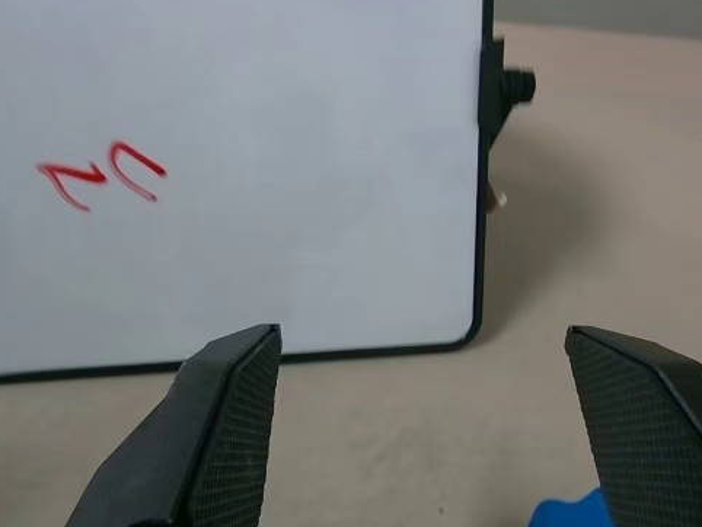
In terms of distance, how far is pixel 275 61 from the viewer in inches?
8.53

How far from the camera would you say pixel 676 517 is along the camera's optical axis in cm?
6.7

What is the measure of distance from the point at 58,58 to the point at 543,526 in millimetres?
226

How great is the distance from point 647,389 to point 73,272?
0.211 metres

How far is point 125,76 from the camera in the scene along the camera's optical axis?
211mm

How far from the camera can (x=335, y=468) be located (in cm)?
19.7

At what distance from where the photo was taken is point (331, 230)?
0.234 m

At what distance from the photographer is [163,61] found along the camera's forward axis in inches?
8.32

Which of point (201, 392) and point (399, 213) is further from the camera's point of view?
point (399, 213)

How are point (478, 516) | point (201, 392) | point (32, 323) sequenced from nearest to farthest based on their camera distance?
point (201, 392)
point (478, 516)
point (32, 323)

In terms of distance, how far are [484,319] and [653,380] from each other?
186 millimetres

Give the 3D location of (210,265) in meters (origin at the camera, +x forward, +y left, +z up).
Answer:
(0.231, 0.056, -0.001)

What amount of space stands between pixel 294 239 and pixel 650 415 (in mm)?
173

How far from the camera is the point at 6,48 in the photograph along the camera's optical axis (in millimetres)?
203

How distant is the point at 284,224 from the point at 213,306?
4.5cm

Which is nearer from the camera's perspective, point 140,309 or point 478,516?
point 478,516

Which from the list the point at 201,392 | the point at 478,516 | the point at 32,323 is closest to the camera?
the point at 201,392

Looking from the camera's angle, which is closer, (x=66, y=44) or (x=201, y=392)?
(x=201, y=392)

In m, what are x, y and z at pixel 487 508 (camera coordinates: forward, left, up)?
(0.182, -0.044, -0.080)

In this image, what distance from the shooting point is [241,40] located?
21.3cm

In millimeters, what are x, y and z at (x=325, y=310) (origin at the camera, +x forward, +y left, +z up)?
(241, 11, -20)

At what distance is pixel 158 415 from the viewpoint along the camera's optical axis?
0.068 m

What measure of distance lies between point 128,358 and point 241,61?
4.97 inches
